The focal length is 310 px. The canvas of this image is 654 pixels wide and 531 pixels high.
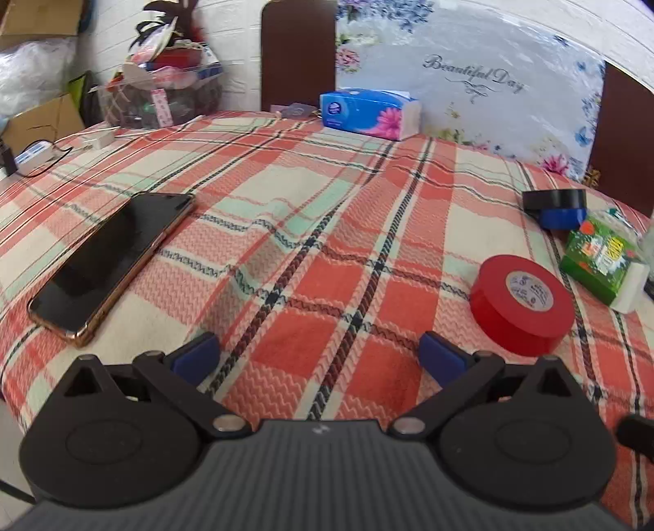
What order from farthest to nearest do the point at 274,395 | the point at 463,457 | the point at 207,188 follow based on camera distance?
the point at 207,188, the point at 274,395, the point at 463,457

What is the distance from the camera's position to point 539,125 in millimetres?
372

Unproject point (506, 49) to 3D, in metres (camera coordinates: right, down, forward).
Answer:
(0.299, -0.344, 0.325)

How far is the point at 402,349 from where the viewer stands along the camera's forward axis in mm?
144

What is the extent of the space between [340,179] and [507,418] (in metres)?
0.268

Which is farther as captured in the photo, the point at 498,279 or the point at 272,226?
the point at 272,226

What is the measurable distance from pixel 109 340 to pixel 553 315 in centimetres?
24.9

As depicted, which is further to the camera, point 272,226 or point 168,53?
point 168,53

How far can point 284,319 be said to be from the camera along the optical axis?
0.156m

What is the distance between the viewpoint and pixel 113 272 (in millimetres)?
169

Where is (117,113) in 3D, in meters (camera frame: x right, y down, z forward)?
(-0.437, -0.330, 0.496)

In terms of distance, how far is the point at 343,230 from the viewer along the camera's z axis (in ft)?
0.721

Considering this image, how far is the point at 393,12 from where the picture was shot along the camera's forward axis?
364 millimetres

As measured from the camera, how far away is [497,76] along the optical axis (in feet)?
1.182

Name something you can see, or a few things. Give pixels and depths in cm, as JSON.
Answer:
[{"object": "plaid tablecloth", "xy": [286, 229], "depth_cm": 22.0}, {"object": "tissue box", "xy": [370, 114], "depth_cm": 40.0}, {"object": "blue tape roll", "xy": [562, 219], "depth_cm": 21.8}, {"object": "red tape roll", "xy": [521, 304], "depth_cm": 14.3}, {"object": "phone", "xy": [110, 262], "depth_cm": 17.6}, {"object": "black tape roll", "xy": [554, 200], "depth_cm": 22.1}]

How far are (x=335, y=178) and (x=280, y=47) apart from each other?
15.51 inches

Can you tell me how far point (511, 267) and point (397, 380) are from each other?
4.28 inches

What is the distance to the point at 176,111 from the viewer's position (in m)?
0.480
